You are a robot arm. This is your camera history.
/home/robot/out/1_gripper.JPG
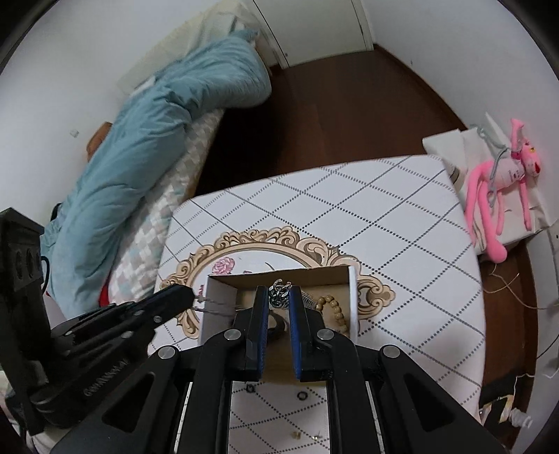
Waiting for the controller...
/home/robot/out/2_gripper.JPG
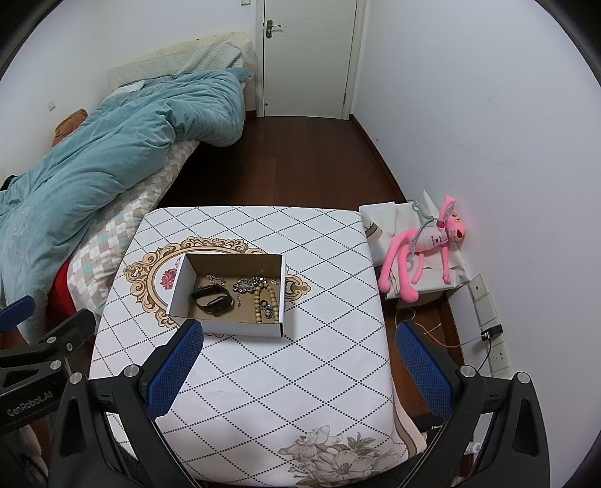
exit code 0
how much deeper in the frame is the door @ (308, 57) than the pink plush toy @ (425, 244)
0.768 meters.
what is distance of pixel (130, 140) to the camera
0.483 meters.
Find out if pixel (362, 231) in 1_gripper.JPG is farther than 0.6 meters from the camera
No.
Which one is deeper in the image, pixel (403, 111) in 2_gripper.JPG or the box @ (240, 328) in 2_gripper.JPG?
Pixel (403, 111) in 2_gripper.JPG.
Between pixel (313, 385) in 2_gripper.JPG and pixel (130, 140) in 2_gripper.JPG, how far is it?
0.766 meters.
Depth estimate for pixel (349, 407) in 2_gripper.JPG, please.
0.295 meters.
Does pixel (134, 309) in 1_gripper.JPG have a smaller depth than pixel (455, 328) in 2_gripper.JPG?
Yes.
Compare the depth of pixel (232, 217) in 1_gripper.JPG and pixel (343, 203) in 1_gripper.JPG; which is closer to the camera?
Pixel (343, 203) in 1_gripper.JPG.
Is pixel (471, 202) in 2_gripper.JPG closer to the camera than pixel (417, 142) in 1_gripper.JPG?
Yes.
